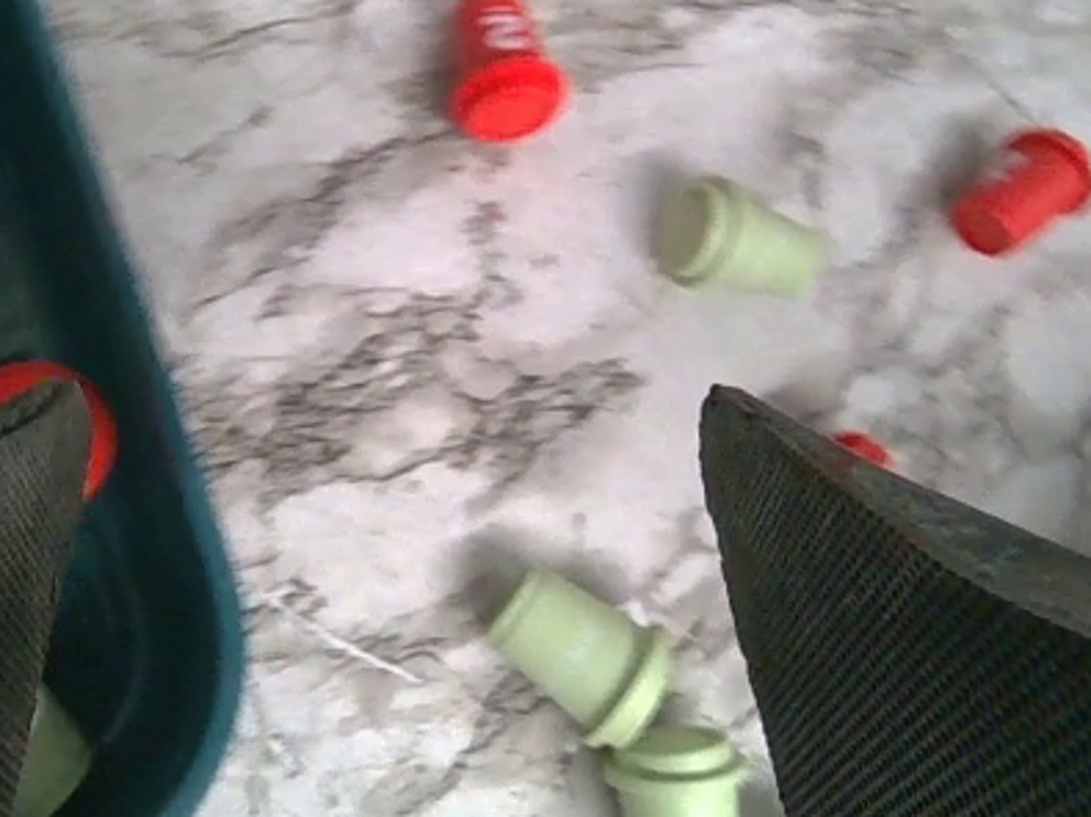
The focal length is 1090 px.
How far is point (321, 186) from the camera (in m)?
0.330
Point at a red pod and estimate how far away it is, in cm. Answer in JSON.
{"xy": [509, 86], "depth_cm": 32.2}
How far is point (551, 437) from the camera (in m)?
0.322
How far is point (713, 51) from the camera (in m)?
0.390
